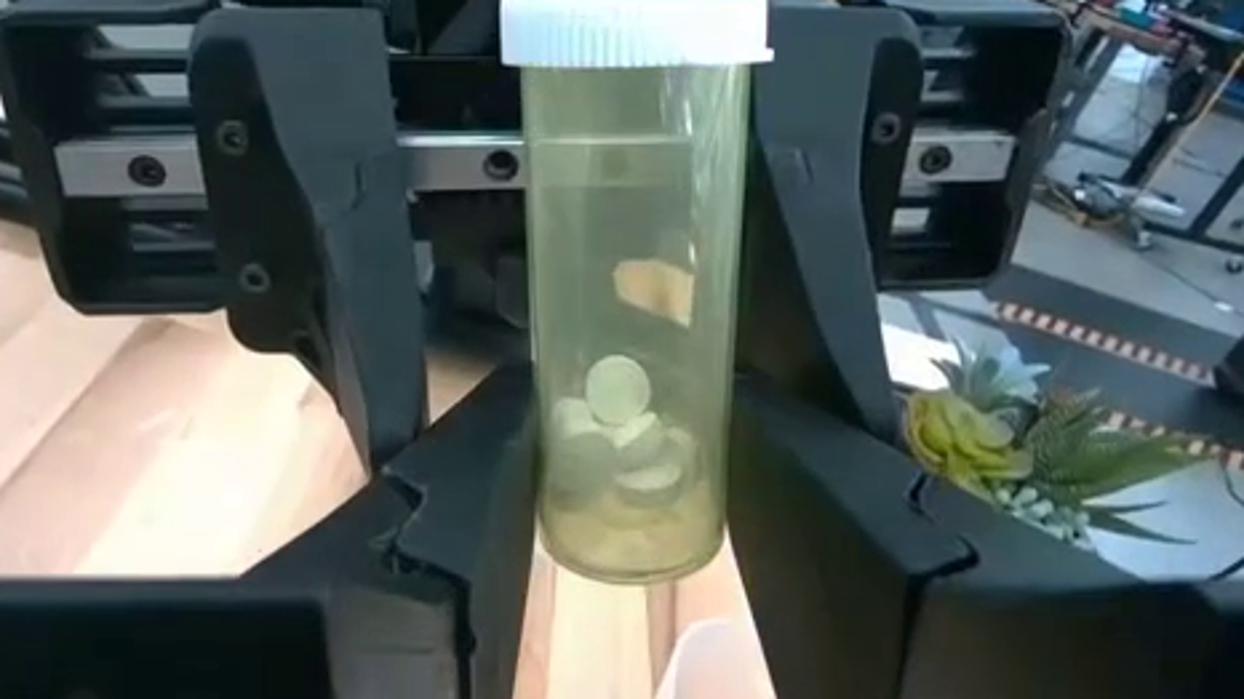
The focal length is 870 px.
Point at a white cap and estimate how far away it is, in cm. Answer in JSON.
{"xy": [593, 28], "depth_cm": 7.9}
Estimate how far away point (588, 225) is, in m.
0.088
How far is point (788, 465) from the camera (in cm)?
8.1
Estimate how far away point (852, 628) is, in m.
0.070
